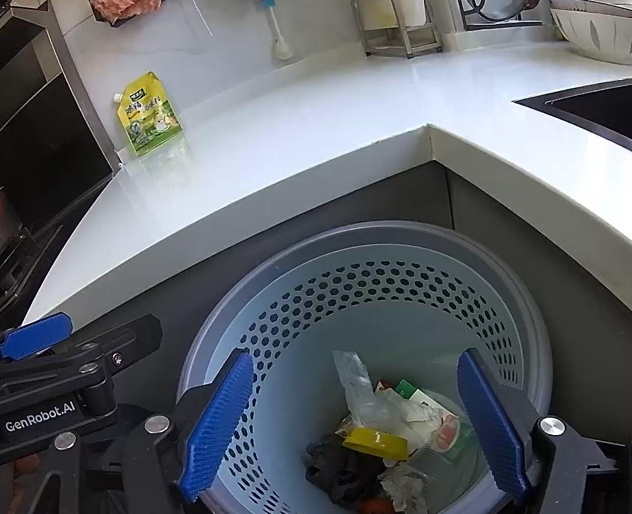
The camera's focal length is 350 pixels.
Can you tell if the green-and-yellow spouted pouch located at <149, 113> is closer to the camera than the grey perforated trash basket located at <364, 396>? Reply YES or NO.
NO
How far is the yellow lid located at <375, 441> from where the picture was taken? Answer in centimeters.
Roughly 31.9 centimeters.
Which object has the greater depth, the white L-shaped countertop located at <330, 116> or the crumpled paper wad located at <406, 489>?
The white L-shaped countertop, by depth.
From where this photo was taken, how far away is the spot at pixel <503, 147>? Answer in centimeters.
Approximately 20.7 centimeters.
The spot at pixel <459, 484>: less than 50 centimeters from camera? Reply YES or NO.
YES
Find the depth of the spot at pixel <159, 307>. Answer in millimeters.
316 millimeters or so.
